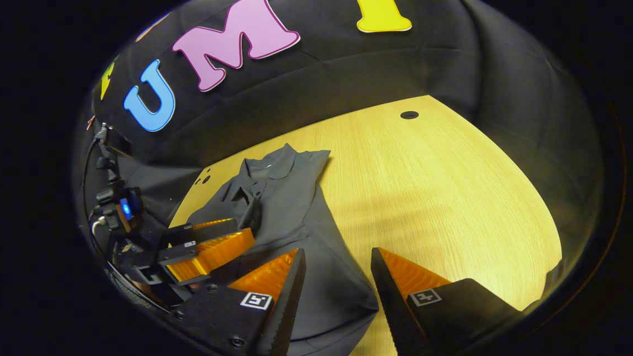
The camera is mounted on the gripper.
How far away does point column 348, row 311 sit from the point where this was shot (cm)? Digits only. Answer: 15.1
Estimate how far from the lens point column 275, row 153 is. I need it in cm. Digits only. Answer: 53.3
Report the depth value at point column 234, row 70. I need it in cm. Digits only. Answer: 38.9
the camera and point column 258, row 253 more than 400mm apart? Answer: Nope.
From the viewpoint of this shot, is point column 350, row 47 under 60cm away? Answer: Yep.
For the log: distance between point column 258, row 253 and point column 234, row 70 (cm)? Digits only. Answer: 53.4
